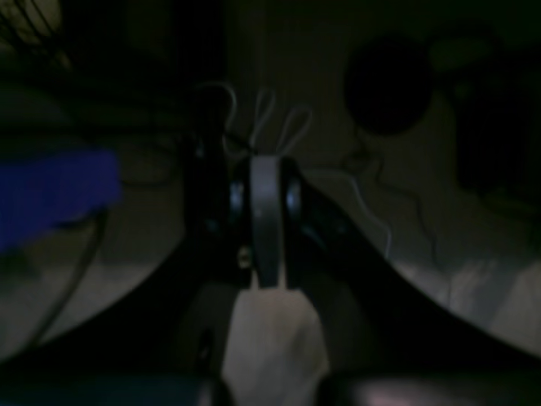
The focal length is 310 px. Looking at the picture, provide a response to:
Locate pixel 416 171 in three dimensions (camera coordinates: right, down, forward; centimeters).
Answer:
(38.8, -8.4, 81.1)

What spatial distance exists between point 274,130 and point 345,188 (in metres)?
0.245

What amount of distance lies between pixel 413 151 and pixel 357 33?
1.066 ft

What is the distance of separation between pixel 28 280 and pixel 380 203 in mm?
924

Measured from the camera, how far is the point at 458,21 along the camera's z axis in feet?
2.382

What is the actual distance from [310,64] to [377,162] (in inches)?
11.92

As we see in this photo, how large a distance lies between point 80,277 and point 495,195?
3.553 ft

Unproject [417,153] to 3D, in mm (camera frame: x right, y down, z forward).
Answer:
(387, -129, 801)

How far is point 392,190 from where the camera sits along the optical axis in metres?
0.828

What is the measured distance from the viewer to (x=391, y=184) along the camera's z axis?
0.824 meters

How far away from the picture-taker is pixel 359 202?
0.837m

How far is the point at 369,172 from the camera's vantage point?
81.9 cm

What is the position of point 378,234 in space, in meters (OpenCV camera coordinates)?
(0.301, 0.087, 0.853)

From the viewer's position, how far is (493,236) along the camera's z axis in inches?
31.70

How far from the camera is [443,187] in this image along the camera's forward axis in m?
0.811

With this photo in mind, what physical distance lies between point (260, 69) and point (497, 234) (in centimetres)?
74.7

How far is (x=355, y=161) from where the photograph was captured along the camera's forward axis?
2.662 ft

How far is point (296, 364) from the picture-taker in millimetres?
861
